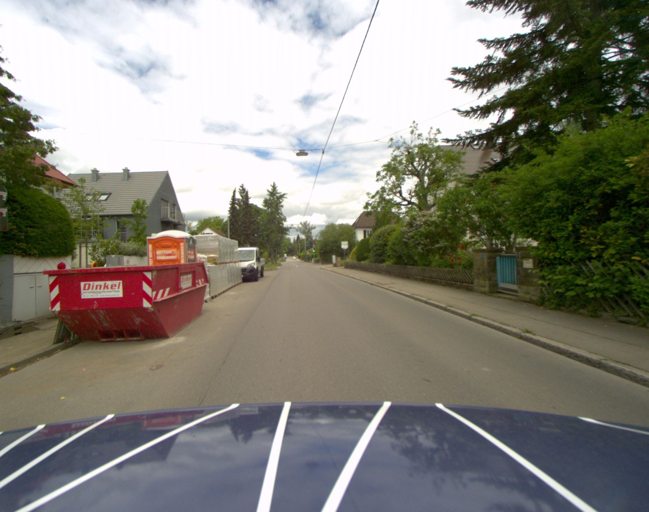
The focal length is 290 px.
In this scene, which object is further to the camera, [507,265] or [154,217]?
[154,217]

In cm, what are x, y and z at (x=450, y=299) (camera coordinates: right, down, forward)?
(384, 136, 980)

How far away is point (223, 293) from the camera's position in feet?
40.0

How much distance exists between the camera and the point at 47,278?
6.54 m

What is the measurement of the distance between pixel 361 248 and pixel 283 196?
13865 millimetres

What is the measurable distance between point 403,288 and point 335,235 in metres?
37.6

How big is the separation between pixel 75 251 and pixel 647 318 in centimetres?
1230

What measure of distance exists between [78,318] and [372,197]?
22.0m

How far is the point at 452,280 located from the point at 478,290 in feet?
5.05

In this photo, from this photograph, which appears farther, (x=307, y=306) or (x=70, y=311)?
(x=307, y=306)

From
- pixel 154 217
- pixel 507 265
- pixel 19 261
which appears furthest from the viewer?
pixel 154 217

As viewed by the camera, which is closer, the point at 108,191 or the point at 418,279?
the point at 418,279

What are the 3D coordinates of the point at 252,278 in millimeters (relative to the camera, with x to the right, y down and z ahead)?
(-4343, 1335, 17088)

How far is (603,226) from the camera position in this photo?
6586 millimetres

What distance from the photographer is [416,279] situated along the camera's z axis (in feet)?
47.7

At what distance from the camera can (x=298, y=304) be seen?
31.3 ft

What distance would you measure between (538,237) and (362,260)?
69.6 feet

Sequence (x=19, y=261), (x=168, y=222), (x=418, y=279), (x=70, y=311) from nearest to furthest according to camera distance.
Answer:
(x=70, y=311) < (x=19, y=261) < (x=418, y=279) < (x=168, y=222)

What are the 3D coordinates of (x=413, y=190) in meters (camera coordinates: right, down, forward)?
(6.48, -4.91, 23.17)

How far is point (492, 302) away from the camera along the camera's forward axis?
894cm

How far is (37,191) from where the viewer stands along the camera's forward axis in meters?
6.33

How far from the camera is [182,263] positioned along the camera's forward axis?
25.7 ft

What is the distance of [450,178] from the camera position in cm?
2738
